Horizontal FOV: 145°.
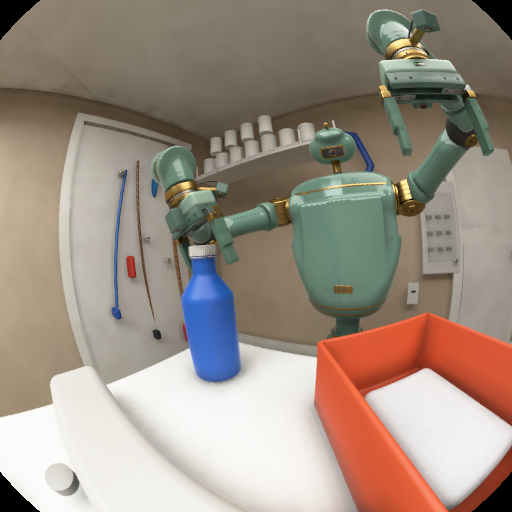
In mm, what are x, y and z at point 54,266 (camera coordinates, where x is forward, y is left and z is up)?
(938, 1458, -76)

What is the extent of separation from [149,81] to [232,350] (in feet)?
6.537

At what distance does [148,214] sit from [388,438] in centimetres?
187.8

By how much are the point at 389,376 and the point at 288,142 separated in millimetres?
1454

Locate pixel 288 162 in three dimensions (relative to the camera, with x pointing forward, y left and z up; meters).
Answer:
(1.475, -0.259, 0.744)

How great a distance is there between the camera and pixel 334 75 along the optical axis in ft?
3.869

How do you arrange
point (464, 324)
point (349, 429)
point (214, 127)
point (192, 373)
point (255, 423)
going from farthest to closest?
point (214, 127) → point (464, 324) → point (192, 373) → point (255, 423) → point (349, 429)

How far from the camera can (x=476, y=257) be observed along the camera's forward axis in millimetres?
956

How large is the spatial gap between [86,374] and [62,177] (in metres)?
1.635

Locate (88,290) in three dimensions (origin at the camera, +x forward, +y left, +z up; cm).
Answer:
(109.5, 121.4, -25.0)

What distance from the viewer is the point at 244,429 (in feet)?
0.687

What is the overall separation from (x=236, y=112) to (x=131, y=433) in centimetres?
242.0

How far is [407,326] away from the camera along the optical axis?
0.801 feet

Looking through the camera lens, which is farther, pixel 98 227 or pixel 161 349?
pixel 161 349

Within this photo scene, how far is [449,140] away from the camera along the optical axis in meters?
0.259

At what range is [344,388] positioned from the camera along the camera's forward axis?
0.149 metres

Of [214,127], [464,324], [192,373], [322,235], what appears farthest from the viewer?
[214,127]

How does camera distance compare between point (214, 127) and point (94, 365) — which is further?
point (214, 127)

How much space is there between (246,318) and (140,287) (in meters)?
1.329

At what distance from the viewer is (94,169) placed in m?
1.106

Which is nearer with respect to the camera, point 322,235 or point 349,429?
point 349,429

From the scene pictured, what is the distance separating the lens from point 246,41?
846 mm

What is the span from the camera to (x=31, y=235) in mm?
771
